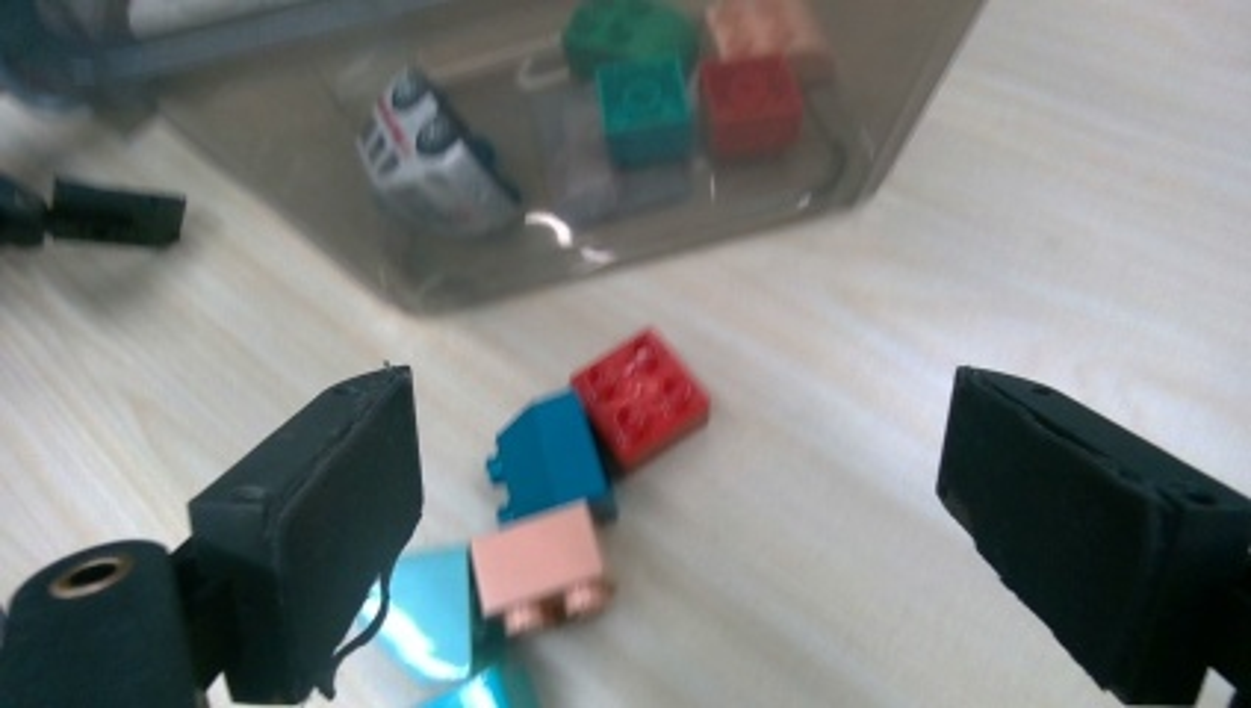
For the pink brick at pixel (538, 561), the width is 0.032 meters.
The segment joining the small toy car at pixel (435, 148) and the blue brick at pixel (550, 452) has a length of 0.083 meters.
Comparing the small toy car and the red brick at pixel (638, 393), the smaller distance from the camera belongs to the small toy car.
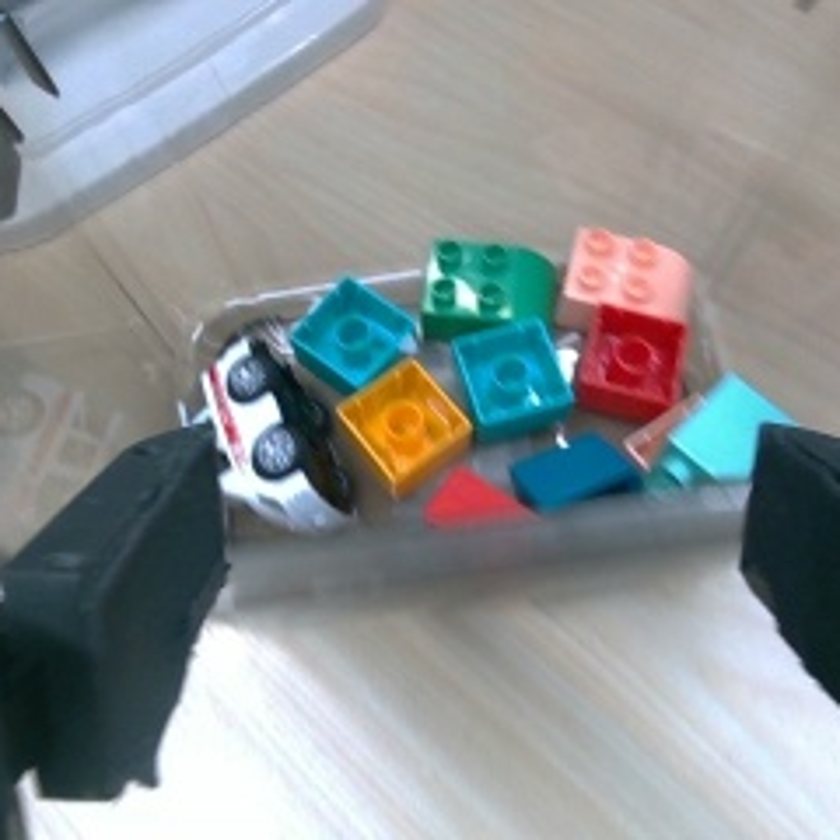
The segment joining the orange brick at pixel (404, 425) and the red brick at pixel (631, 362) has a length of 0.081 meters.
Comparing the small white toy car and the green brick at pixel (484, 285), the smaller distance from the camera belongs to the small white toy car.
